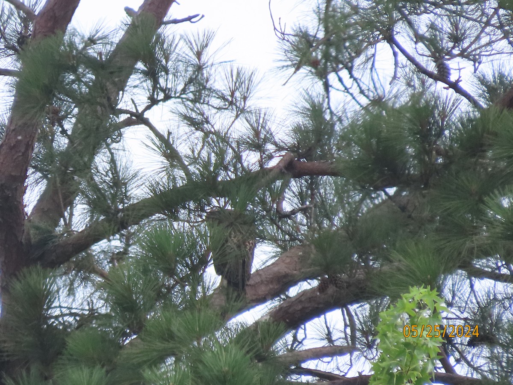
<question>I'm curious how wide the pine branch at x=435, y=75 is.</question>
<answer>0.1 ft.</answer>
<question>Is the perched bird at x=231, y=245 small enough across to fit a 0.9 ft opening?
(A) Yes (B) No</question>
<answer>(A) Yes</answer>
